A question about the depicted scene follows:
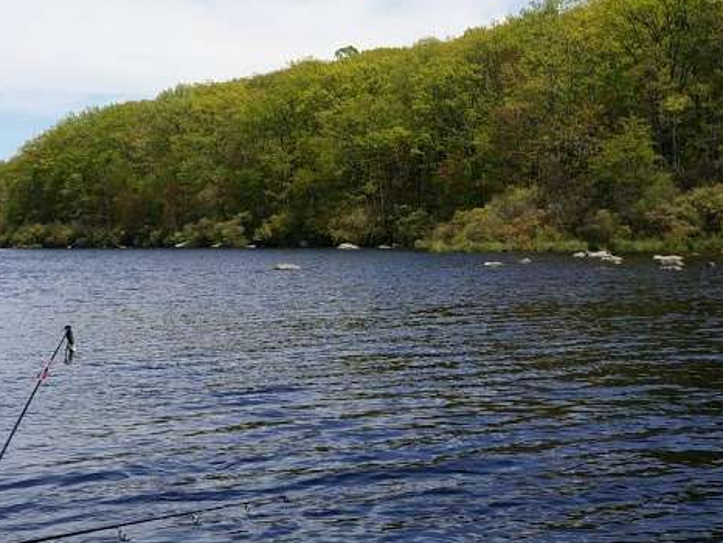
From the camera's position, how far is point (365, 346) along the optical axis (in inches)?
1059

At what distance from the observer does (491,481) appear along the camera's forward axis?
13428 mm

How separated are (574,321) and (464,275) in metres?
23.1

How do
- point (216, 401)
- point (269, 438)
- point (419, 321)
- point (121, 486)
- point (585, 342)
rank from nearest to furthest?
1. point (121, 486)
2. point (269, 438)
3. point (216, 401)
4. point (585, 342)
5. point (419, 321)

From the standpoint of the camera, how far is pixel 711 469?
13.7m

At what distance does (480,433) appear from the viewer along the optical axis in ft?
53.2

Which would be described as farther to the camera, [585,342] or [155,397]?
[585,342]

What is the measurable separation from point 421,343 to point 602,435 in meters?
11.6

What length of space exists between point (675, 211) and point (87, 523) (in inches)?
2511

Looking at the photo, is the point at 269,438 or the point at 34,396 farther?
the point at 34,396

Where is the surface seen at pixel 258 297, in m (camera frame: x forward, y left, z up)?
(43.91, 4.80, -1.10)

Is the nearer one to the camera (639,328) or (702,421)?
(702,421)

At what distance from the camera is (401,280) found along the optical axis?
51671mm

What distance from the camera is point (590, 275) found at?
49713mm

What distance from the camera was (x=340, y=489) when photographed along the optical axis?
43.6ft

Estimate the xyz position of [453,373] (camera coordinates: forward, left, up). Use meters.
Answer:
(22.30, -2.16, -2.32)

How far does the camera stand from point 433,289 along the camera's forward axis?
45.2 m

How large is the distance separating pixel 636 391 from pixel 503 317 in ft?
44.0

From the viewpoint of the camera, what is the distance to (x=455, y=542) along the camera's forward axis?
11.1 meters

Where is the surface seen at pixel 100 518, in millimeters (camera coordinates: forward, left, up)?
(12274, 3295, -3071)

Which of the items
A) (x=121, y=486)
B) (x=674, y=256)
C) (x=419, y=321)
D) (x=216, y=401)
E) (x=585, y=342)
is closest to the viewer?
(x=121, y=486)

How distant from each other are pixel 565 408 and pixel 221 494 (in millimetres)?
7444

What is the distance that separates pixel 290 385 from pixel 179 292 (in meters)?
28.4
